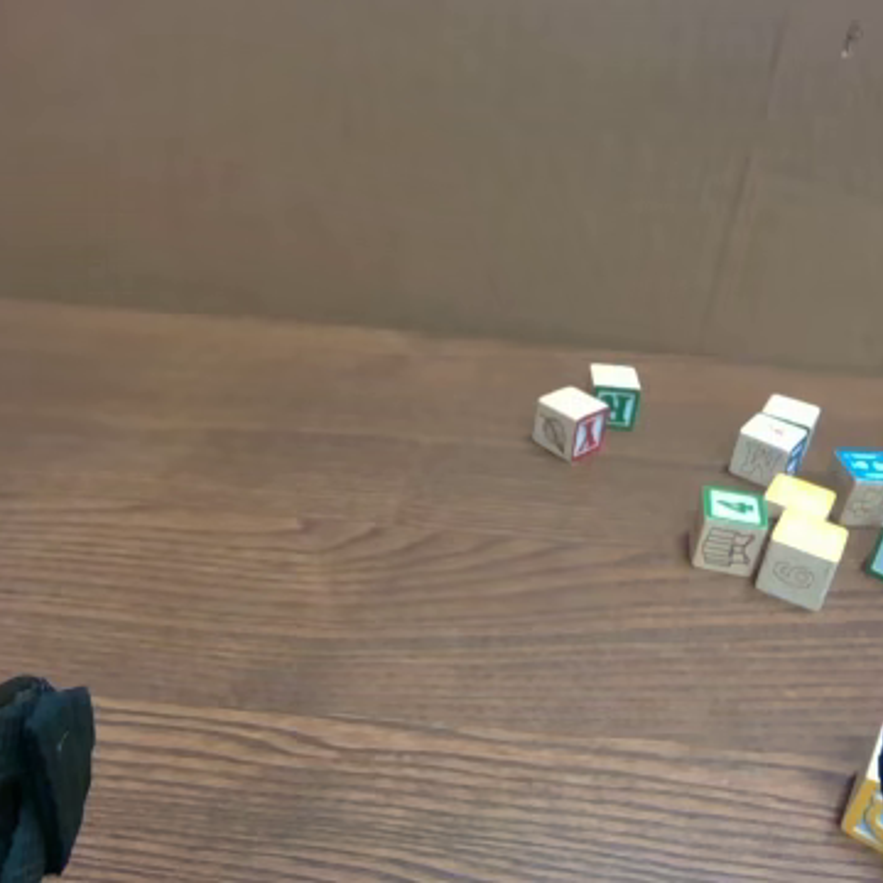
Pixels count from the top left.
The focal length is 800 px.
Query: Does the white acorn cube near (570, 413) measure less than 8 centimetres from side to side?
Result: Yes.
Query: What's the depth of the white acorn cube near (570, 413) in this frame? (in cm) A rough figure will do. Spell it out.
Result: Forty-six centimetres.
